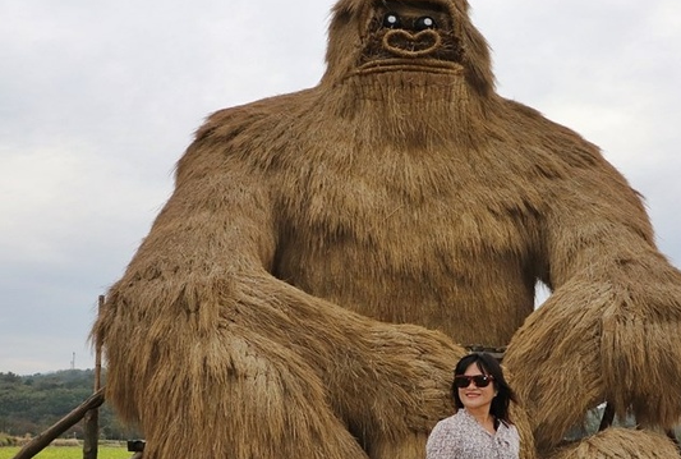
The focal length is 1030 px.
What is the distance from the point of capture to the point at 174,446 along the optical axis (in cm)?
475

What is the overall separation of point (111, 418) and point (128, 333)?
73 centimetres

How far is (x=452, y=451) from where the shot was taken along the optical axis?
8.67 feet

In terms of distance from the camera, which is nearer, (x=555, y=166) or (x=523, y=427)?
(x=523, y=427)

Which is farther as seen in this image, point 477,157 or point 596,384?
point 477,157

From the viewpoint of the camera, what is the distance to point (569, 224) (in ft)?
18.4

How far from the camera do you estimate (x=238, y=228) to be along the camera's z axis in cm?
544

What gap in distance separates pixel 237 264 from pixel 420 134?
1.28 metres

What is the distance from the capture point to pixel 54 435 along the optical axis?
19.0 feet

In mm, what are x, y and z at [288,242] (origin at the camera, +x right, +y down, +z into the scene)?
(-282, 71, 5719)

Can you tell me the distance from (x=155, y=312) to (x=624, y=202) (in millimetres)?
2695

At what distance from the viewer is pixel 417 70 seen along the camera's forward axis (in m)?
5.68

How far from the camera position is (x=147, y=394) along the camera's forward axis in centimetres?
493

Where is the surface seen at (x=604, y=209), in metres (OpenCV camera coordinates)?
(1.47, -0.12, 5.68)

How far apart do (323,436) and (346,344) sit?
18.7 inches

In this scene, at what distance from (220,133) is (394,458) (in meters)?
2.25

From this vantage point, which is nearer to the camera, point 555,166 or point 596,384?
point 596,384

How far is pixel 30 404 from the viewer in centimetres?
942

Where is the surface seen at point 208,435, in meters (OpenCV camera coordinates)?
(-0.59, 0.92, 4.67)

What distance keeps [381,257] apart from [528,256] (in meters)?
0.89

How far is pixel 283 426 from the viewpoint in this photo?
4616 mm
